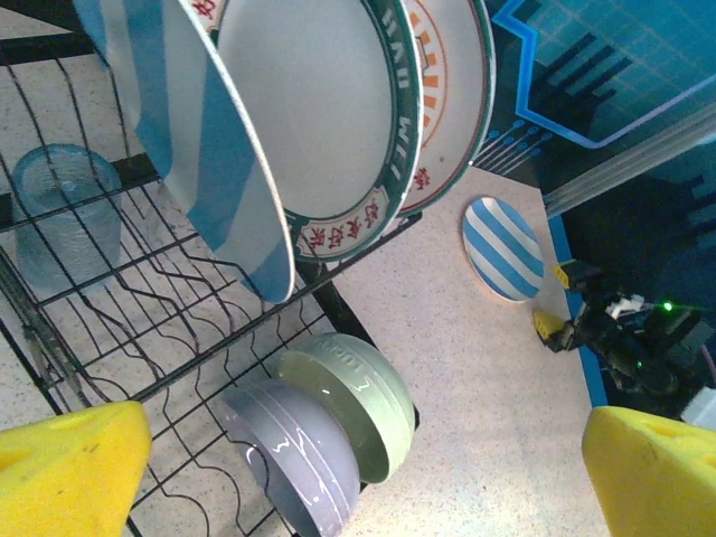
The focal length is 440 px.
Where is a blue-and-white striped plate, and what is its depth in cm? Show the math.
Location: (503, 251)
Opposite edges: (472, 202), (534, 295)
Size in the image = √((534 − 472)² + (295 − 202)²) = 112 px
Real size ≈ 20.4 cm
Distance from the camera = focal length × real size ÷ size in the image = 440 × 20.4 ÷ 112 = 80.1 cm
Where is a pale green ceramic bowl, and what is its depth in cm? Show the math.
Location: (341, 369)
Opposite edges: (311, 339), (404, 458)
Size in the image = √((404 − 311)² + (458 − 339)²) = 151 px
Real size ≈ 13.5 cm
Distance from the camera = focal length × real size ÷ size in the image = 440 × 13.5 ÷ 151 = 39.3 cm
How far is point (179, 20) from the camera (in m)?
0.137
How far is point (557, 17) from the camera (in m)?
0.547
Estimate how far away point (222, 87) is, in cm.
13.6
